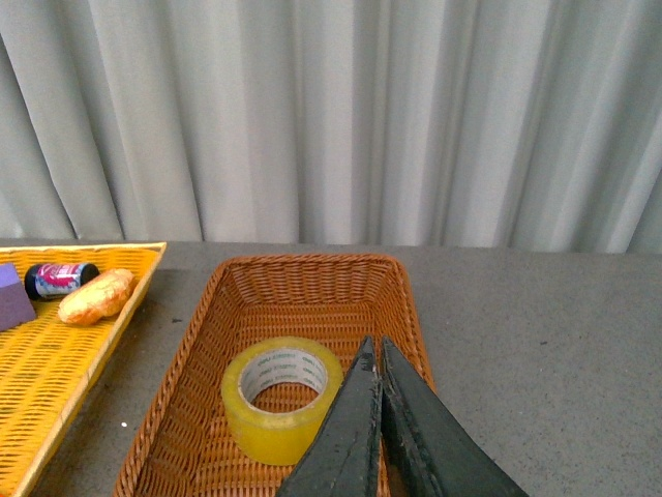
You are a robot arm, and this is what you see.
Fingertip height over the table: 0.28 m.
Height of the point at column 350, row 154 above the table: 0.16 m.
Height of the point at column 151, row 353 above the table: 0.00 m.
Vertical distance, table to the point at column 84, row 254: 0.05 m.
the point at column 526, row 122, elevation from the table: 0.21 m.
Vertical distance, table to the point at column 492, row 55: 0.30 m.
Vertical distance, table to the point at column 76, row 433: 0.00 m.
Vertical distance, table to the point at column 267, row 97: 0.24 m.
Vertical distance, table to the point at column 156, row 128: 0.20 m.
